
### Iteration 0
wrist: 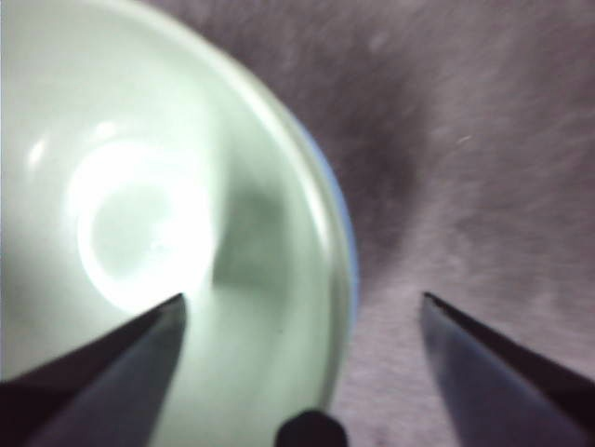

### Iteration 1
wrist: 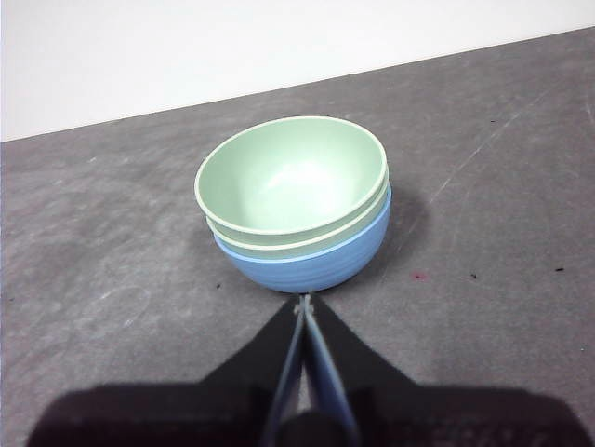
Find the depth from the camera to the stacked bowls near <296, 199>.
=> approximately 38.3 cm
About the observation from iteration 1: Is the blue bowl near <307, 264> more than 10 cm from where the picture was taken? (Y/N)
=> Y
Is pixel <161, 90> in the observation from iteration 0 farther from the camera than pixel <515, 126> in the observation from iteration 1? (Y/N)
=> N
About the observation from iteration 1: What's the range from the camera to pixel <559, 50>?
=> approximately 59.3 cm
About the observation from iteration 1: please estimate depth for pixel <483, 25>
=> approximately 65.1 cm
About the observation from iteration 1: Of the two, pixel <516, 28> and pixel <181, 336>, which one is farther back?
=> pixel <516, 28>
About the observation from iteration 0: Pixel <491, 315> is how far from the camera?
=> approximately 16.0 cm
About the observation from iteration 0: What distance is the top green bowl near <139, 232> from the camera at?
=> approximately 15.7 cm
